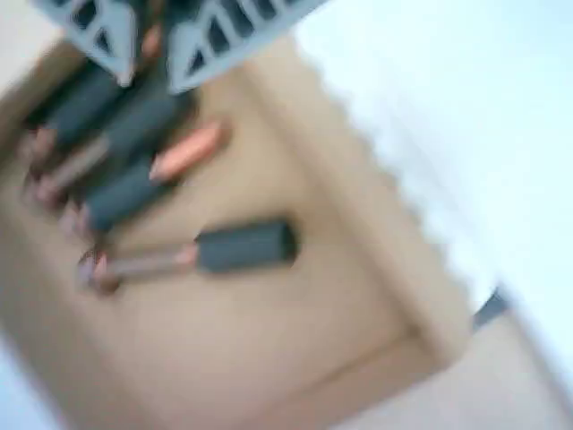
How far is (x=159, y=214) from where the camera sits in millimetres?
249

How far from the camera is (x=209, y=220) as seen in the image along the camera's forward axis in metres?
0.244

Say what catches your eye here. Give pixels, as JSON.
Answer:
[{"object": "cardboard box", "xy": [358, 225]}]
